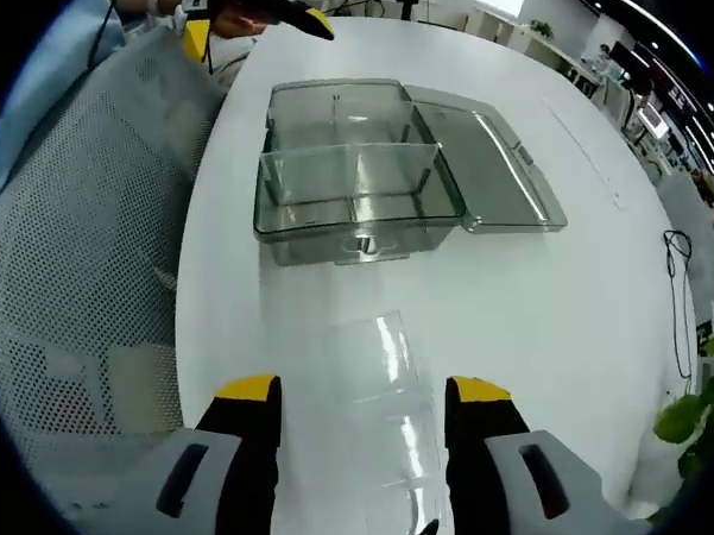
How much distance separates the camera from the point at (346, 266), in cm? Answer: The point at (346, 266) sits about 16.1 cm away.
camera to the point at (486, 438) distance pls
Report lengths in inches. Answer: 2.3 in.
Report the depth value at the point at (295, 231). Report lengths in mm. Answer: Roughly 117 mm.
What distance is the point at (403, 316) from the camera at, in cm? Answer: I'd estimate 15.1 cm.
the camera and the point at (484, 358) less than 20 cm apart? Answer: Yes
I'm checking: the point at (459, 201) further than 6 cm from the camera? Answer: Yes
